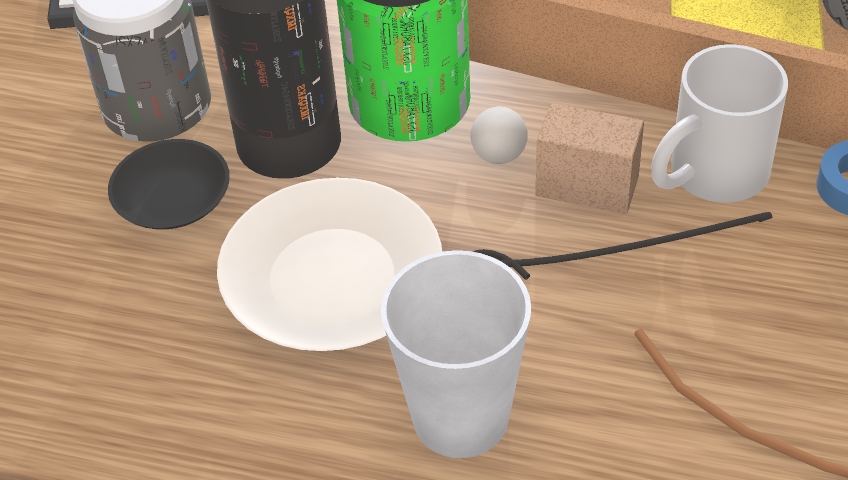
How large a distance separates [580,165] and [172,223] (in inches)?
11.01

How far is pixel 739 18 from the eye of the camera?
1.059 metres

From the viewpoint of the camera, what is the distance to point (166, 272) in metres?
0.963

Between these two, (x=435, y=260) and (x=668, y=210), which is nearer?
(x=435, y=260)

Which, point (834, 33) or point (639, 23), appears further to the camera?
point (834, 33)

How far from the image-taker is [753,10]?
106.4 cm

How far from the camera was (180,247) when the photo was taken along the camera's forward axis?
97.7 centimetres

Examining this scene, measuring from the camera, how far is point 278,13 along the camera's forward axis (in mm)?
905

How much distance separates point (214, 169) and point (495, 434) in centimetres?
29.7

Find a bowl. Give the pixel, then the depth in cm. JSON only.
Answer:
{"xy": [168, 184], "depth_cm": 101.1}

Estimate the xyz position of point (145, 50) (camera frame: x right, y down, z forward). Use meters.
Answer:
(-0.188, -0.128, 0.975)

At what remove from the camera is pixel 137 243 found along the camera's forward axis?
0.981 meters

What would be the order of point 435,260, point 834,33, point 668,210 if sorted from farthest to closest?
1. point 834,33
2. point 668,210
3. point 435,260

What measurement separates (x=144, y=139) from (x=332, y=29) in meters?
0.178

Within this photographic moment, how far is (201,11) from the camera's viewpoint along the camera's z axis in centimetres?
112.9

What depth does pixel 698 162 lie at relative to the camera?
3.162 ft

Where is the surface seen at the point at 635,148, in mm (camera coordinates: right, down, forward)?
(138, -60, 943)

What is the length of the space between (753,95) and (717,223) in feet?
0.306
